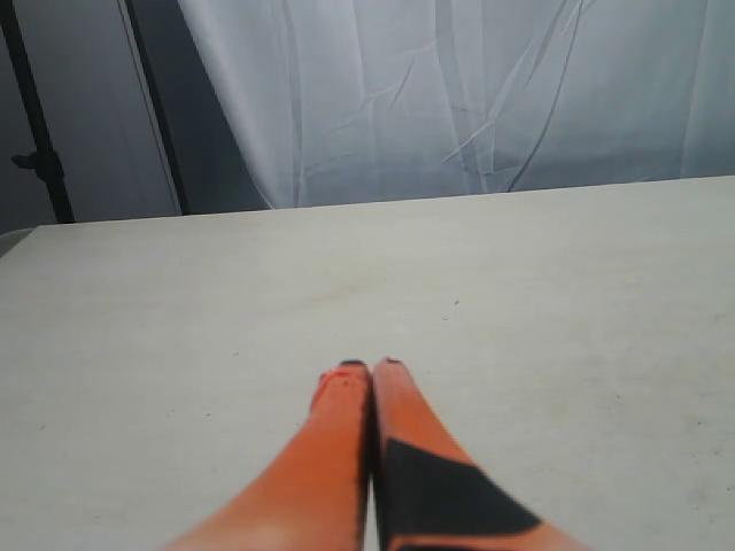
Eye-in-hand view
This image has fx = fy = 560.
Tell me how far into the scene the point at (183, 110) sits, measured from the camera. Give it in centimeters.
104.0 centimeters

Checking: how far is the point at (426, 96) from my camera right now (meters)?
0.743 meters

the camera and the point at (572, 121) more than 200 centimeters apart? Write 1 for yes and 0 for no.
0

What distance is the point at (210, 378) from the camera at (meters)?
0.430 meters

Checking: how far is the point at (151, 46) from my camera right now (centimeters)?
98.9 centimeters

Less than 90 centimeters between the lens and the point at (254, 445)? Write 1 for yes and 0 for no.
1

